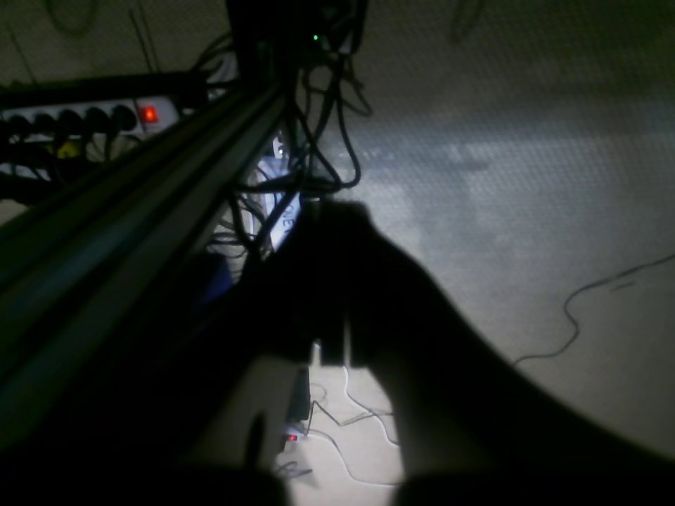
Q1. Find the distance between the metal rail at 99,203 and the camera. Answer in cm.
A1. I'd estimate 18.7 cm.

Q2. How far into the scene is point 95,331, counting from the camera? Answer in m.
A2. The depth is 0.160 m.

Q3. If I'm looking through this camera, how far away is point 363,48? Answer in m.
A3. It's about 0.582 m away.

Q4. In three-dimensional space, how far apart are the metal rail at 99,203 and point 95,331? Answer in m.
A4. ~0.065 m

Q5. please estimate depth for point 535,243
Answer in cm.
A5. Point 535,243 sits about 73.1 cm away.

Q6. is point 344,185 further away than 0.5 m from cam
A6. yes

